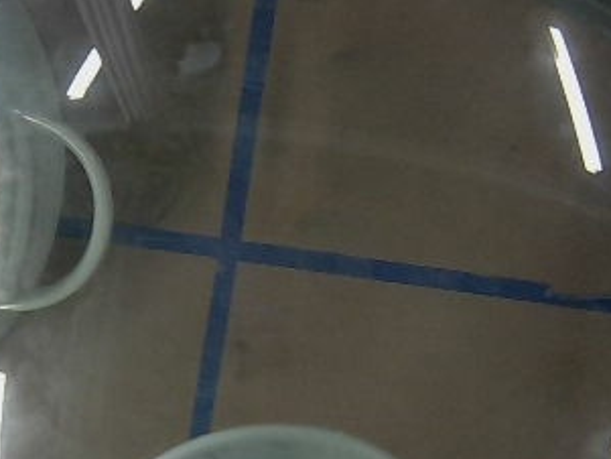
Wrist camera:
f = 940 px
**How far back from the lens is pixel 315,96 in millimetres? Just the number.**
378

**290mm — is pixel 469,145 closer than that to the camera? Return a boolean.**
false

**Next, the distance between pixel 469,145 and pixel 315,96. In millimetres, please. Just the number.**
65

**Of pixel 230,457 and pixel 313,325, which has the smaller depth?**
pixel 230,457

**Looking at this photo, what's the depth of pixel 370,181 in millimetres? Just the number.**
443

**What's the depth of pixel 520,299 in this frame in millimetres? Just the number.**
464

